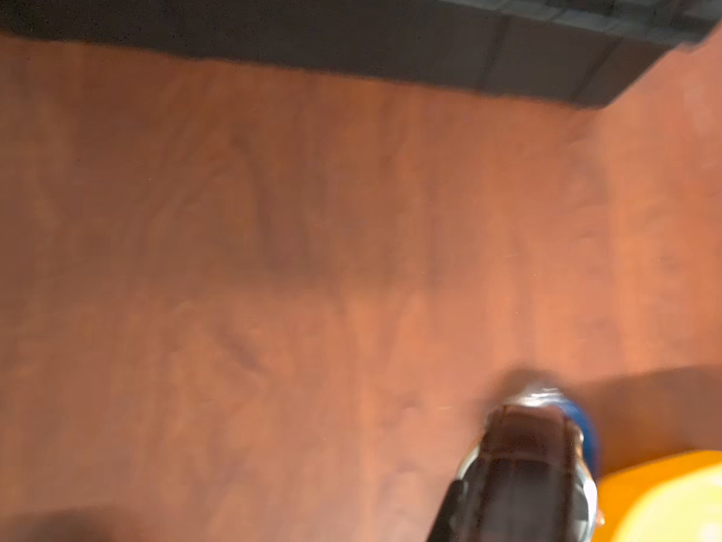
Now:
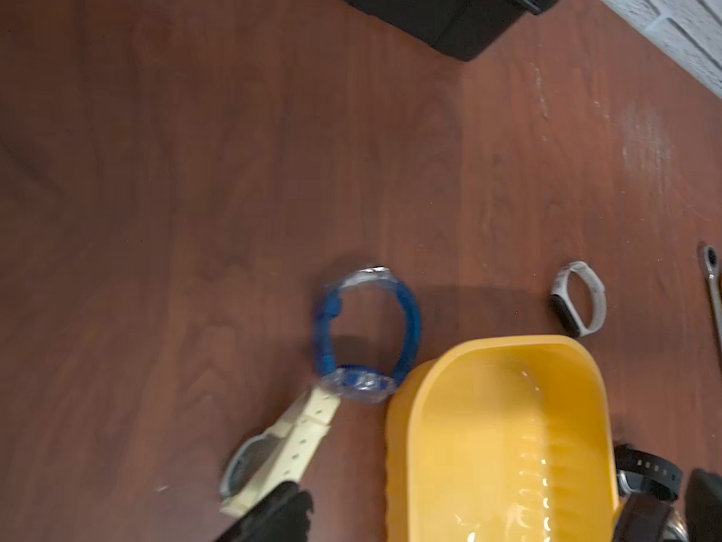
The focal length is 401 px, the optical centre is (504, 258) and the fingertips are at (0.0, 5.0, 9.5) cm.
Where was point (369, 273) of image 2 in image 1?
[535, 399]
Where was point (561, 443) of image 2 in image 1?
out of view
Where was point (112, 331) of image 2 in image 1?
[324, 493]
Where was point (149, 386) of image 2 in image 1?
[358, 540]
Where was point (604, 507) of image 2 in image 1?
out of view
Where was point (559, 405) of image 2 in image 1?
out of view
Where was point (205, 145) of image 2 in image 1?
[370, 294]
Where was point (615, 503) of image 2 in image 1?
out of view
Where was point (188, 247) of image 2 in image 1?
[369, 399]
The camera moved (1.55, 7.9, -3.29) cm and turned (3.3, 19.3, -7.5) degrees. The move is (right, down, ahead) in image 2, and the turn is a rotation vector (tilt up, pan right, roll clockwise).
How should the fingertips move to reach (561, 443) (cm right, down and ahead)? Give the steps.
Same point in image 1: out of view, so can't triangulate
Depth ≈ 33.1 cm
Right of the camera ≈ 4.8 cm
Down from the camera ≈ 14.3 cm
From the fingertips = (right, down, depth) - fingertips = (4.8, 14.3, 33.1) - (0.0, 5.0, 9.5) = (4.8, 9.3, 23.6) cm
Between the fingers? no
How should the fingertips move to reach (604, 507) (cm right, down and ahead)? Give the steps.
Same point in image 1: out of view, so can't triangulate
Depth ≈ 30.1 cm
Right of the camera ≈ 7.6 cm
Down from the camera ≈ 17.4 cm
From the fingertips = (right, down, depth) - fingertips = (7.6, 17.4, 30.1) - (0.0, 5.0, 9.5) = (7.6, 12.4, 20.6) cm
Between the fingers? no
